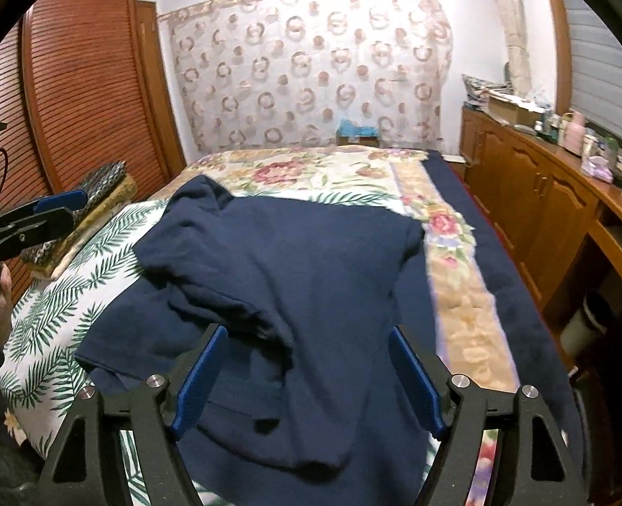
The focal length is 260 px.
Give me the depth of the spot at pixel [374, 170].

1.25 metres.

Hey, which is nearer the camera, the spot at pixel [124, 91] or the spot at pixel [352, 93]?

The spot at pixel [124, 91].

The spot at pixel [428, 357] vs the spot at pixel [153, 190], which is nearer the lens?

The spot at pixel [428, 357].

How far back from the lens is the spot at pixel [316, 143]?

2.09 metres.

